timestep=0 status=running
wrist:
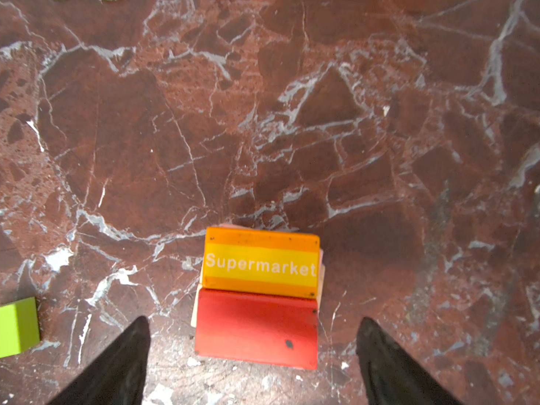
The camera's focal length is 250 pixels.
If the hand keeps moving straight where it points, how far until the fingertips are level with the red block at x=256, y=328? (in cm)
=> 1.7 cm
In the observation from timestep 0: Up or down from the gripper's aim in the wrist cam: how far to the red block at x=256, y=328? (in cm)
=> down 2.5 cm
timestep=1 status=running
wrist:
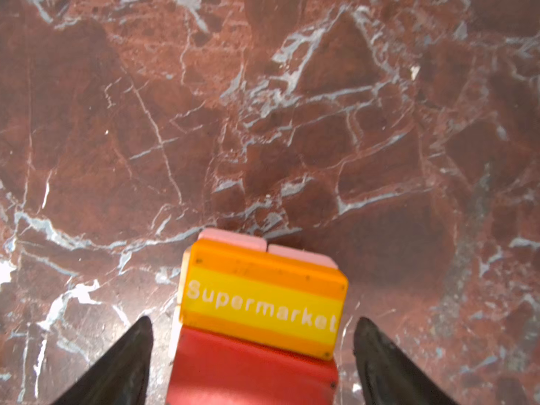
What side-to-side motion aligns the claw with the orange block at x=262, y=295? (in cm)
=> right 0.5 cm
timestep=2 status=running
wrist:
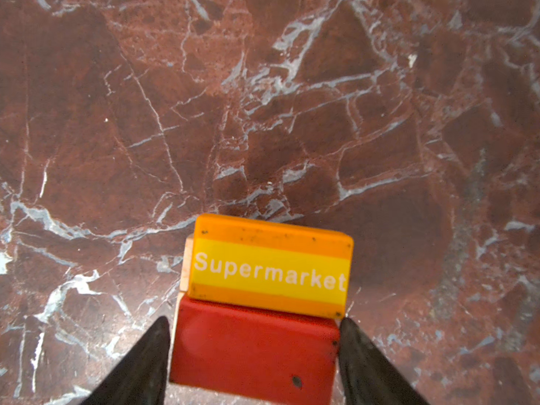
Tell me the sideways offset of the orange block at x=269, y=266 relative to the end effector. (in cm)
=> right 0.8 cm
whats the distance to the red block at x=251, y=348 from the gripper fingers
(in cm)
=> 0.7 cm
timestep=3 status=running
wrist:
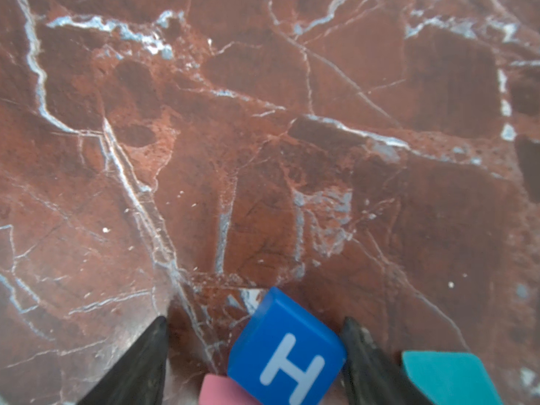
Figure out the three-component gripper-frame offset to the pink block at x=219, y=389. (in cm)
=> left 1.1 cm, down 1.8 cm and back 1.0 cm
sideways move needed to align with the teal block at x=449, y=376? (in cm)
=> right 7.4 cm
